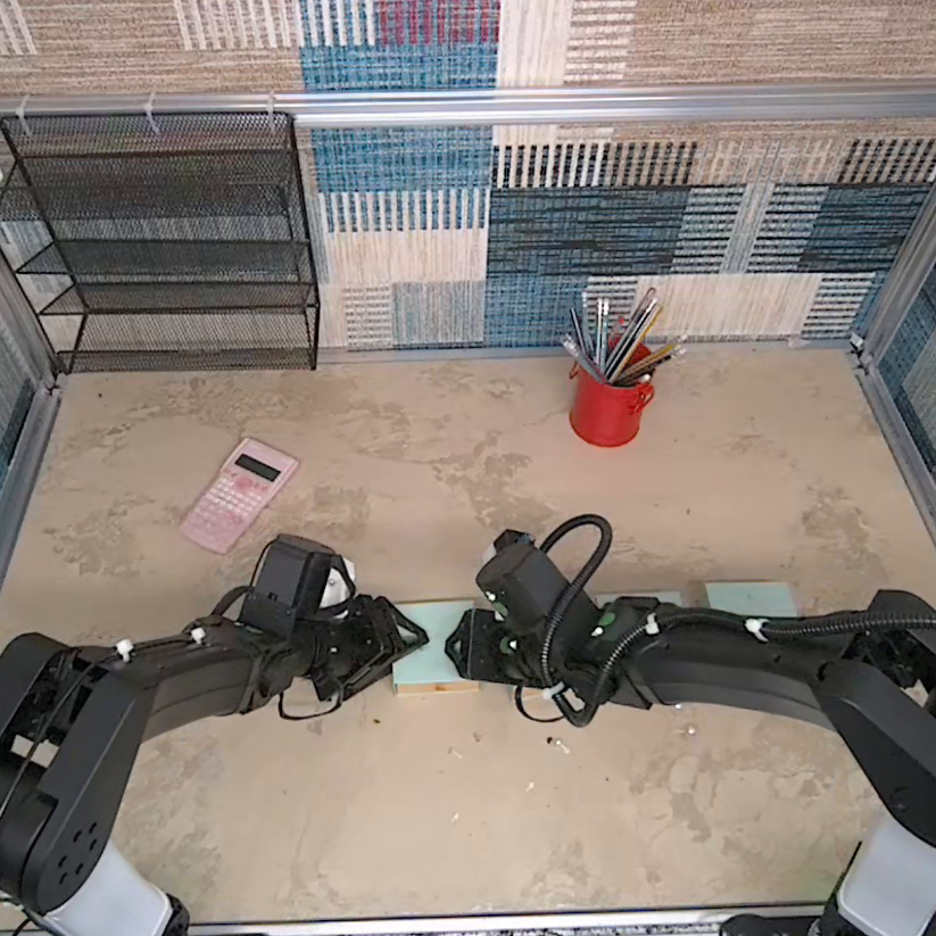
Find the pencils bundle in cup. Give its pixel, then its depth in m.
(619, 353), 1.090 m
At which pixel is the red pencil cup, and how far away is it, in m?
(605, 414), 1.112 m
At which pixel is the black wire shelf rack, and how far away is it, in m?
(140, 234), 1.101 m
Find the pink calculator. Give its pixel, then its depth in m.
(254, 474), 1.080 m
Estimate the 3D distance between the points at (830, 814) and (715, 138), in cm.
74.4
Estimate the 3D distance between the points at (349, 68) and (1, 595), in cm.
71.8
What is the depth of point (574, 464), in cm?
111.3
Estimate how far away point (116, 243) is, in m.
1.12
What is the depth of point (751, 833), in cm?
82.6
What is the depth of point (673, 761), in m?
0.87
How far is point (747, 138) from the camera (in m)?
1.02
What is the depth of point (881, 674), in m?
0.53
